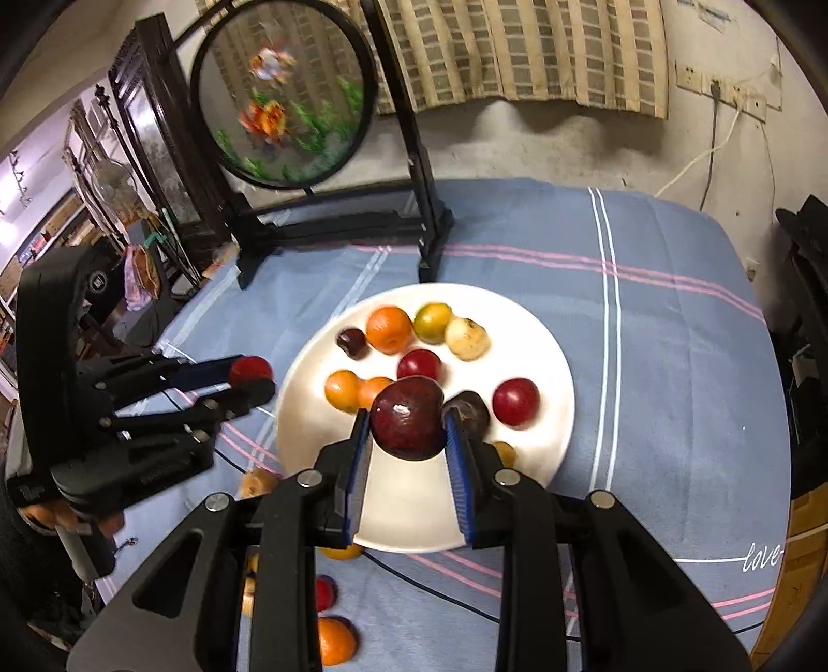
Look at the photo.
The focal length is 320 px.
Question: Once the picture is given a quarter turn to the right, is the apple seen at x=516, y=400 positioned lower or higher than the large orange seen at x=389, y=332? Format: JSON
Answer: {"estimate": "lower"}

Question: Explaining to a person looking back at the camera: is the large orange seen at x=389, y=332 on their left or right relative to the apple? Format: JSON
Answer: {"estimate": "right"}

